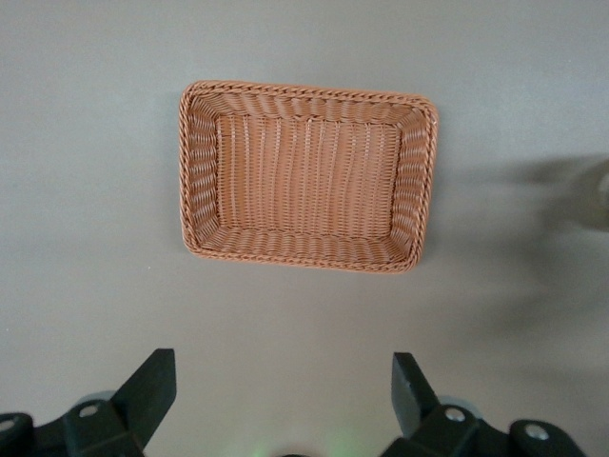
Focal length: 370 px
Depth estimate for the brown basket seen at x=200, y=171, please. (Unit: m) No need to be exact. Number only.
0.54
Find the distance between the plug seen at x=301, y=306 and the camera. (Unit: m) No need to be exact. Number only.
Not in the image
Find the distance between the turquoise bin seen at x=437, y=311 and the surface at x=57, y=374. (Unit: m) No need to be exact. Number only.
Turquoise bin not visible
